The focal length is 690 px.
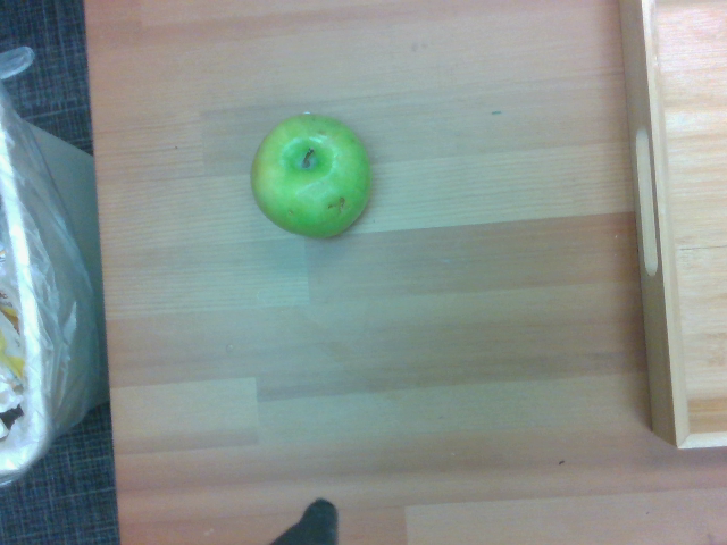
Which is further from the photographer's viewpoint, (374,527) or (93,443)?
(93,443)

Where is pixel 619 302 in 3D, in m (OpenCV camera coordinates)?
(0.145, 0.016, 0.392)

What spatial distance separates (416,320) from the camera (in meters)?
0.396

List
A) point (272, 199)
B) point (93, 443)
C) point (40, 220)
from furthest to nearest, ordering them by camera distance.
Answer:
1. point (93, 443)
2. point (40, 220)
3. point (272, 199)

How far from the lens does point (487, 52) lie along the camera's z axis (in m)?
0.401

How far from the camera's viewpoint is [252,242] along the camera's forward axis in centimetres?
40.2

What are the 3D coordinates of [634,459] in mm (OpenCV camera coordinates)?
(151, 103, 387)

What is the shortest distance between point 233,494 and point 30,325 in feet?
0.751

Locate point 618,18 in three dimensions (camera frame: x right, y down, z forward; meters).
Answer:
(0.146, -0.147, 0.398)

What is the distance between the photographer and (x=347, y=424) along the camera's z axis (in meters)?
0.395

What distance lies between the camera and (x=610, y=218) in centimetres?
39.4

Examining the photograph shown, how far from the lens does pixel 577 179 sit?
39.6cm

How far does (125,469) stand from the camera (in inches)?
15.77

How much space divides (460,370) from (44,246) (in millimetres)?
346

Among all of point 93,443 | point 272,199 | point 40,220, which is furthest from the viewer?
point 93,443

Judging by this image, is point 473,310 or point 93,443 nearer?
point 473,310

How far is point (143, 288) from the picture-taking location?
0.405 m

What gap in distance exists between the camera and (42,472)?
961mm

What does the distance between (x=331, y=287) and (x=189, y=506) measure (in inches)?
5.89

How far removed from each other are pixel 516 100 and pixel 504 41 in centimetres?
3.5

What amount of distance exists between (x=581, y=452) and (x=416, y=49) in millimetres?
249

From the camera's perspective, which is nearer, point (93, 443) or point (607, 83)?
point (607, 83)

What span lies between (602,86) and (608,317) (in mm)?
132
